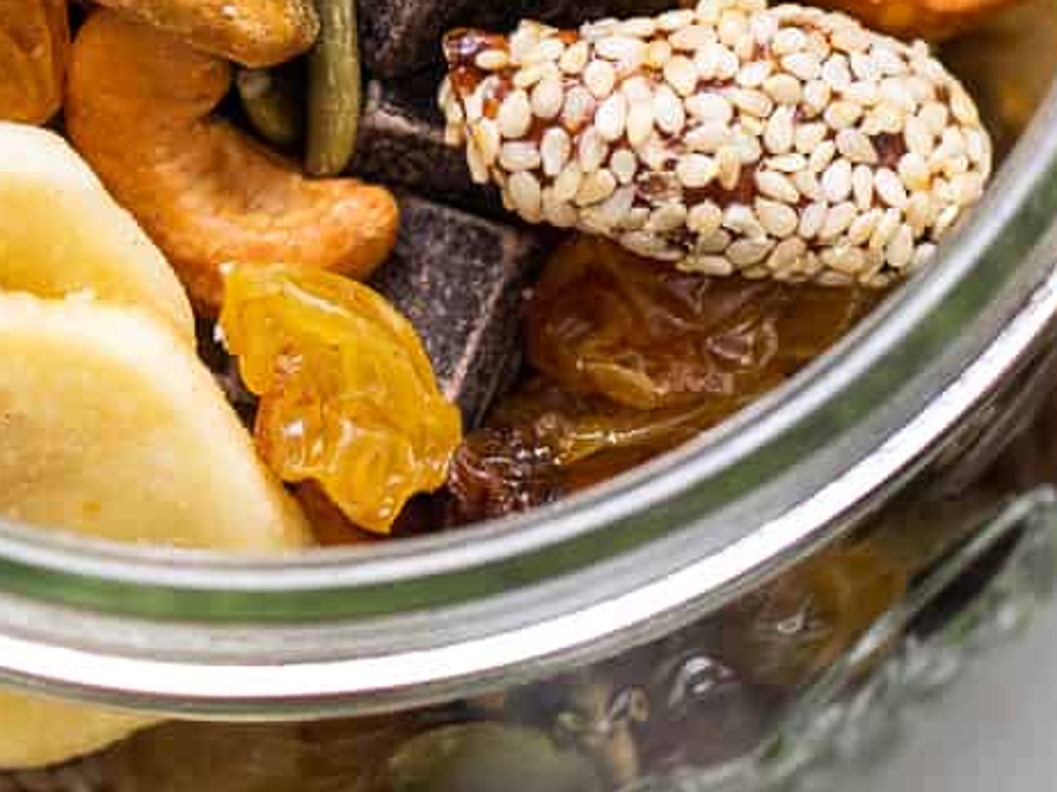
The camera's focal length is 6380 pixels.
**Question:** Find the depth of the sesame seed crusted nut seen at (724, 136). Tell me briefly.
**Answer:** Depth: 27.9 centimeters.

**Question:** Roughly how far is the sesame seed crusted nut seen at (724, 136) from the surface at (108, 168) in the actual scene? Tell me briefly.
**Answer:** approx 2.9 centimeters

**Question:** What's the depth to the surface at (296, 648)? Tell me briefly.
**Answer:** Roughly 27.9 centimeters from the viewpoint.

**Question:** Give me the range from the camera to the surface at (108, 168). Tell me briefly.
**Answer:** 29.0 centimeters.

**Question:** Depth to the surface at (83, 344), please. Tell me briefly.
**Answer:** Roughly 28.0 centimeters.

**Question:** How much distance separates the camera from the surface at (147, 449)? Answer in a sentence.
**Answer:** I'd estimate 28.2 centimeters.

